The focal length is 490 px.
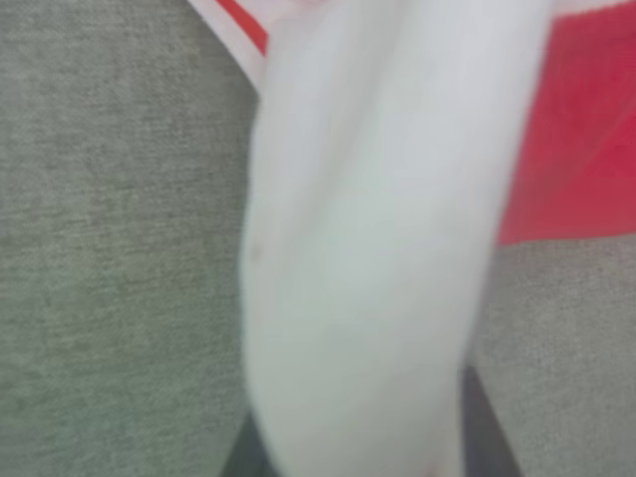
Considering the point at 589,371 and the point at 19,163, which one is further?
the point at 589,371

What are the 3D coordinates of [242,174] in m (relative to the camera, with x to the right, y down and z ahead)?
(-0.017, -0.015, 0.116)

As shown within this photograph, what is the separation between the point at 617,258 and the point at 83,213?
0.476 ft

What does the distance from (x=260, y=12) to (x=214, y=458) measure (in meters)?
0.103

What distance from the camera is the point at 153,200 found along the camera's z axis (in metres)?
0.113

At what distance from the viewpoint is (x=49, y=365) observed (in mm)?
112

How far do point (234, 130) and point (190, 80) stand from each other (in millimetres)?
15

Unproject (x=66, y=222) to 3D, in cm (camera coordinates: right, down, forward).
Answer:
(-5.3, -0.4, 11.0)

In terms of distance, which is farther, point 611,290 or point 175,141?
point 611,290

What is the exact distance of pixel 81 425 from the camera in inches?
4.52

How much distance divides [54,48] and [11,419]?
79 mm

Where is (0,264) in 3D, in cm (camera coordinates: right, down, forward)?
(-6.5, 0.5, 10.9)

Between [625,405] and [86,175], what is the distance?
169mm

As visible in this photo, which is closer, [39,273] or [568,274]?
[39,273]

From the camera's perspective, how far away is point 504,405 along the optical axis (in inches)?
5.44

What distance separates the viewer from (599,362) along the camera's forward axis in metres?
0.143

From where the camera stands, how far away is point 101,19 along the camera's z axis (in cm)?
10.8

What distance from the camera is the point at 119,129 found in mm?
110

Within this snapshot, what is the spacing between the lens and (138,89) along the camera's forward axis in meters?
0.111

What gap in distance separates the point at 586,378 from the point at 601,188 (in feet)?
0.198

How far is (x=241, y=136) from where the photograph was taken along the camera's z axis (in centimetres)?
11.5
